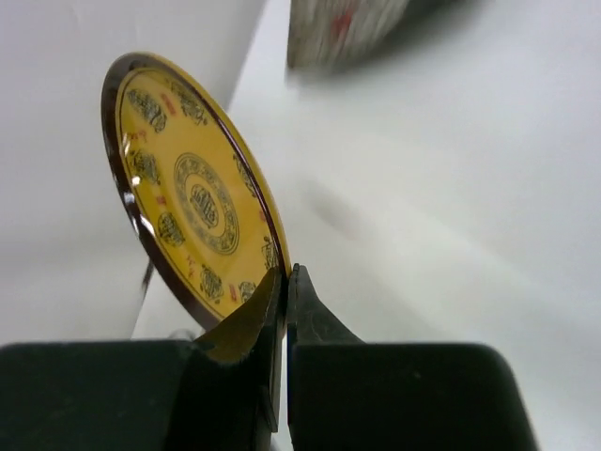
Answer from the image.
How far is the spot at pixel (525, 261) located from the spot at pixel (391, 47) (centimeters)? roughly 19.5 centimeters
closer one? the spot at pixel (97, 265) / the spot at pixel (391, 47) The spot at pixel (391, 47) is closer.
how far away is the spot at pixel (497, 272) from the camera in this shot
I need it in centimeters. The depth is 21.8 centimeters.
What's the distance to the spot at pixel (130, 161) from the camera position (centimeters)? I'd estimate 20.0 centimeters.
Depth to the spot at pixel (257, 153), please. I need it in centimeters. Estimated at 42.7 centimeters.
